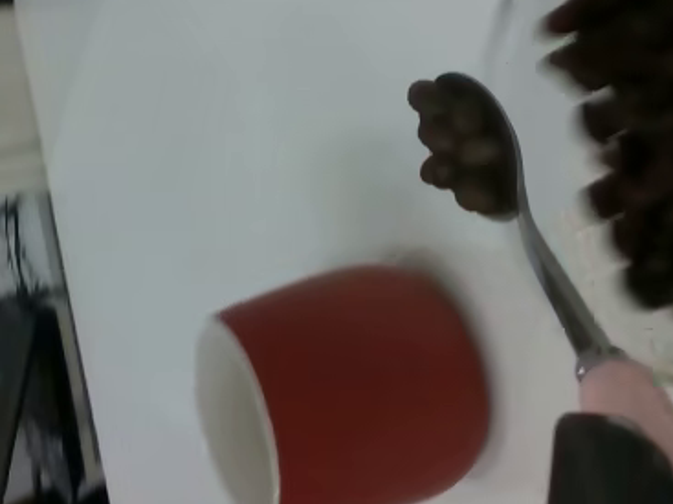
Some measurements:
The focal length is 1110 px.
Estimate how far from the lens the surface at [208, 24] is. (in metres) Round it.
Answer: 0.56 m
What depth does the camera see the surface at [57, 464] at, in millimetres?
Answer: 1478 mm
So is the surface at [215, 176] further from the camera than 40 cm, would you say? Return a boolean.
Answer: True
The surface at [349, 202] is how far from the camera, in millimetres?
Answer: 472 mm
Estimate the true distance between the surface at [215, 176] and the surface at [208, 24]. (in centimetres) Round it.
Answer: 8 cm
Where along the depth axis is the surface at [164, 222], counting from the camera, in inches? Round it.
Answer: 27 in
